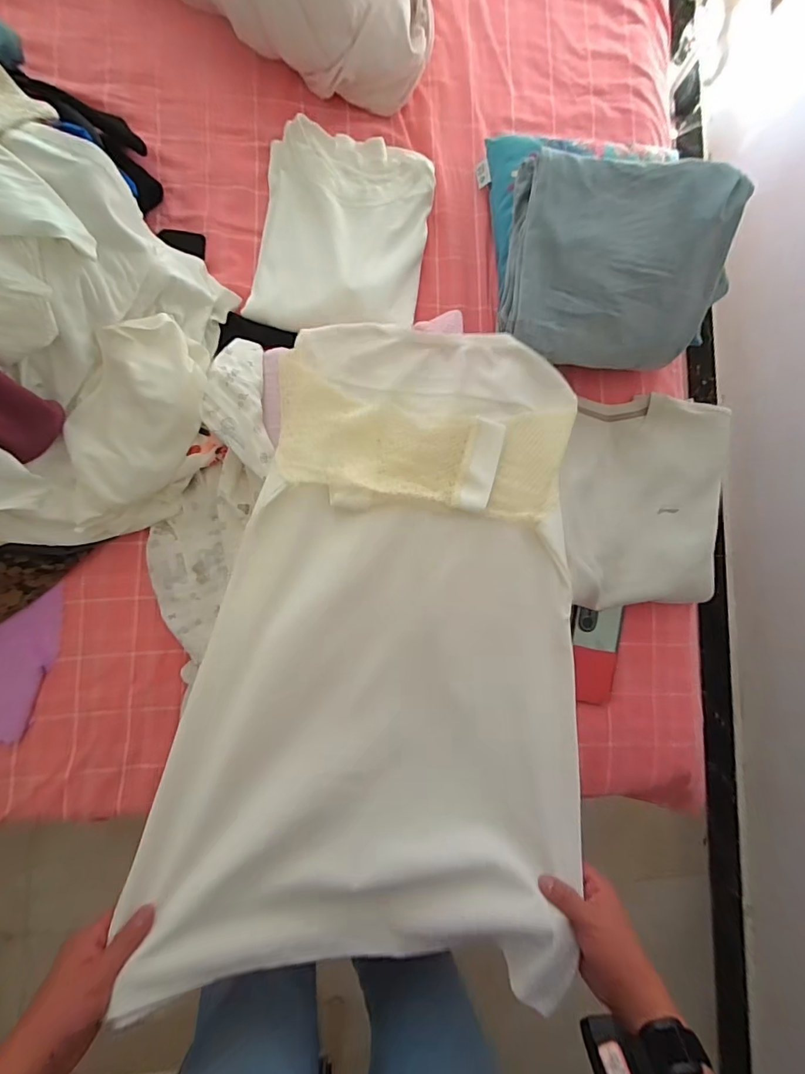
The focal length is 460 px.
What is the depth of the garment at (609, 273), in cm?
62.3
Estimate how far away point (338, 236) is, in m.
0.649
